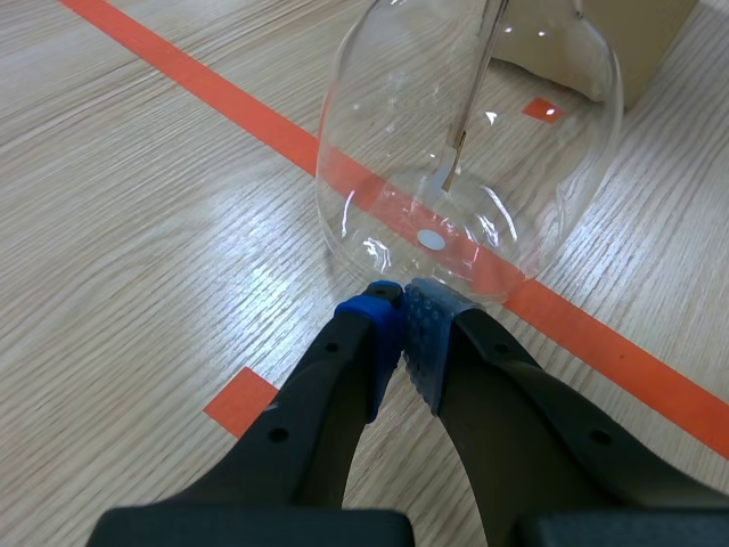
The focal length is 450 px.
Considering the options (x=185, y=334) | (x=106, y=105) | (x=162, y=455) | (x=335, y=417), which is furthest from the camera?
(x=106, y=105)

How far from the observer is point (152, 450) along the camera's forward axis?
0.456 feet

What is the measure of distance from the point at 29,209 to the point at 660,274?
10.56 inches

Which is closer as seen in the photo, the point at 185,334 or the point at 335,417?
the point at 335,417

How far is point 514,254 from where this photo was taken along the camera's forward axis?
18.9 cm

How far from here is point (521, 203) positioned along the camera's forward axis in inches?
8.12

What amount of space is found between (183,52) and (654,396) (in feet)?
0.93

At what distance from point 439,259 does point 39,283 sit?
0.15 m

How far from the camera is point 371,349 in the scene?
10.3 cm

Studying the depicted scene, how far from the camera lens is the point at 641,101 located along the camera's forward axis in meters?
0.26

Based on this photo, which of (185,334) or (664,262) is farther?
(664,262)

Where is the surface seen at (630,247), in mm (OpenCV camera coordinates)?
(116, -16, 197)

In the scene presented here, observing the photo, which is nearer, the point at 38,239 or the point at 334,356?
the point at 334,356

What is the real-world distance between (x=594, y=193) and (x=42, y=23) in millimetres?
315

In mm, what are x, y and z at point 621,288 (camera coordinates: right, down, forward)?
(105, 2, 185)

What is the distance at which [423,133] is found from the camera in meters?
0.23

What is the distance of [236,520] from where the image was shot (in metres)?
0.04

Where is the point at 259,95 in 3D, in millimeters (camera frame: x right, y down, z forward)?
(-57, -99, 234)

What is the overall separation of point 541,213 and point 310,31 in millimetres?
179

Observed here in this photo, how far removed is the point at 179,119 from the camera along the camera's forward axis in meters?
0.22

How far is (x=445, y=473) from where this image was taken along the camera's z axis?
14.2 cm

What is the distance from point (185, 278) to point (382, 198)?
8.9 cm

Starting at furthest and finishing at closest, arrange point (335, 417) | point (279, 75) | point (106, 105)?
1. point (279, 75)
2. point (106, 105)
3. point (335, 417)
